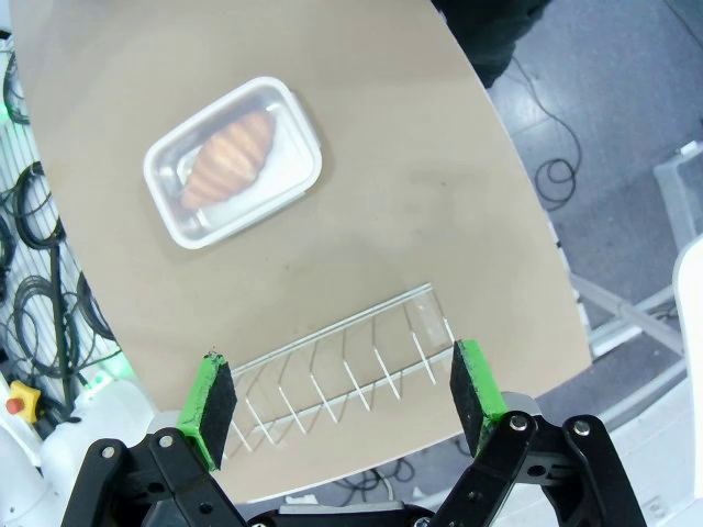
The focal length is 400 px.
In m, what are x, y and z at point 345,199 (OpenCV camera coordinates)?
(-0.012, -0.081, 0.458)

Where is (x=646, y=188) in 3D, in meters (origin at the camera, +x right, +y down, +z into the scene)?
(1.099, -0.305, 1.202)

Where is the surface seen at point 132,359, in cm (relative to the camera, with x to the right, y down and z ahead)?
(-33.1, 13.5, 51.8)

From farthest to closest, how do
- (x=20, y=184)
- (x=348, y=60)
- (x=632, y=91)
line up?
(x=632, y=91) → (x=20, y=184) → (x=348, y=60)

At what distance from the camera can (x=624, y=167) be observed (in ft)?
3.959

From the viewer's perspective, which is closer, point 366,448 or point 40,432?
point 366,448

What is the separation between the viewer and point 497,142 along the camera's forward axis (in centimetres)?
42.5

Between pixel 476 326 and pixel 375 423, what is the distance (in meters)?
0.177

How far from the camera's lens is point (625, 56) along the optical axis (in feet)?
3.762

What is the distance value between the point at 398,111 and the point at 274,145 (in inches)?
6.09

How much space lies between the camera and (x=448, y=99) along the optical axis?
1.407ft

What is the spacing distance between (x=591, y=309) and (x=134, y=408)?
1413 mm

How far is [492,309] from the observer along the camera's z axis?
0.445 meters

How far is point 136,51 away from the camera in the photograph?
19.12 inches

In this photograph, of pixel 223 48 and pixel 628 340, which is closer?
pixel 223 48

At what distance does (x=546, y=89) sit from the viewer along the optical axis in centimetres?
121.7

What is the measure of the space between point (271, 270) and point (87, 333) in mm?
541

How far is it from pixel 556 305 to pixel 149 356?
0.548 meters

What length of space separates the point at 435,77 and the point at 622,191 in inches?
46.84

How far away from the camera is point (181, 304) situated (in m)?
0.500

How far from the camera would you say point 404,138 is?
44.2cm

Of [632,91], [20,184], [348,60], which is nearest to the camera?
[348,60]

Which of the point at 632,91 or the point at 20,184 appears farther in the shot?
the point at 632,91
